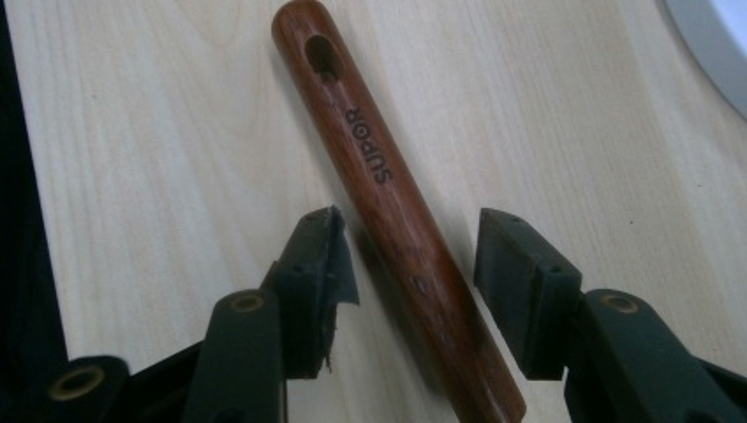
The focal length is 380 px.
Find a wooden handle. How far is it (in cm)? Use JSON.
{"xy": [362, 147], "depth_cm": 10.1}
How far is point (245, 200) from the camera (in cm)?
11.8
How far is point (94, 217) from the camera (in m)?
0.12
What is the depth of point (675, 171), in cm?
12.1
